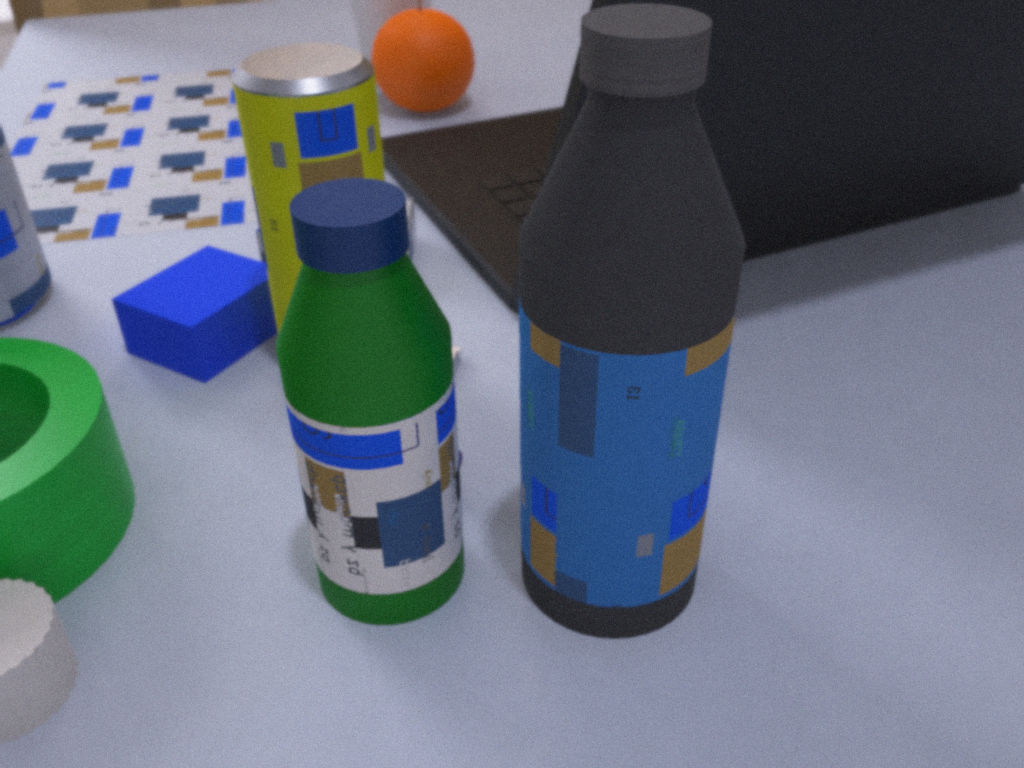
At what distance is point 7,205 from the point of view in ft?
1.435

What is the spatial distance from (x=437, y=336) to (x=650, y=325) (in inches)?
2.45

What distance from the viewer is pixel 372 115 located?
0.359 meters

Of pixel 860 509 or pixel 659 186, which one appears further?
pixel 860 509

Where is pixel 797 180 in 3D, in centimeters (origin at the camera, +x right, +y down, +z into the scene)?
(13.7, -9.8, 45.3)

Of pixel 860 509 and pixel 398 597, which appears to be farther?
pixel 860 509

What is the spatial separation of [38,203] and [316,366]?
0.409 metres

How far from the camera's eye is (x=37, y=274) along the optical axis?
0.463 meters

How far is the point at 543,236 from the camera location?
0.237 metres

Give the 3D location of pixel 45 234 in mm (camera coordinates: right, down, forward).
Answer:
(-265, -85, 536)

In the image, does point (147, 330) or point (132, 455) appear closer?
point (132, 455)

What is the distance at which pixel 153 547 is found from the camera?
13.20 inches

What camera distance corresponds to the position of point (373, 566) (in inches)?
11.40

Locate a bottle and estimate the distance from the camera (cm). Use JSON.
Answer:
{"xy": [625, 332], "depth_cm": 23.3}

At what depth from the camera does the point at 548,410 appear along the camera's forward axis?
0.850 feet

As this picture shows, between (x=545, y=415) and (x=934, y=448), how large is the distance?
0.642 feet

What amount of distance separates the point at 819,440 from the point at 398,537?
186 millimetres

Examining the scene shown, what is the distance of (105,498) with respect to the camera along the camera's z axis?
0.326 m
